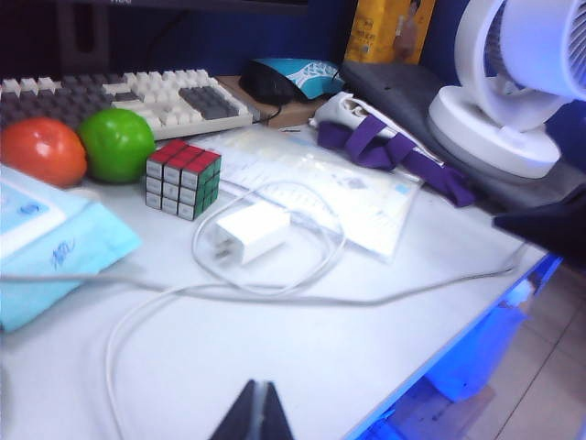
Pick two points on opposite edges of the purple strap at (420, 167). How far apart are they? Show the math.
Physical size ≈ 25.1 cm
Endpoints: (329, 121), (472, 193)
Size in the image = √((472 - 329)² + (193 - 121)²) = 160 px
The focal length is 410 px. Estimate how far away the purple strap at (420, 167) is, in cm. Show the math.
Distance from the camera = focal length · physical size / size in the image = 410 · 25.1 / 160 = 64.3 cm
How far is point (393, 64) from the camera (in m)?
0.823
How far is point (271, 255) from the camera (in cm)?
42.7
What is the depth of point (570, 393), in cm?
134.5
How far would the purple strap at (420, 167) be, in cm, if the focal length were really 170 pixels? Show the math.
Distance from the camera = focal length · physical size / size in the image = 170 · 25.1 / 160 = 26.7 cm
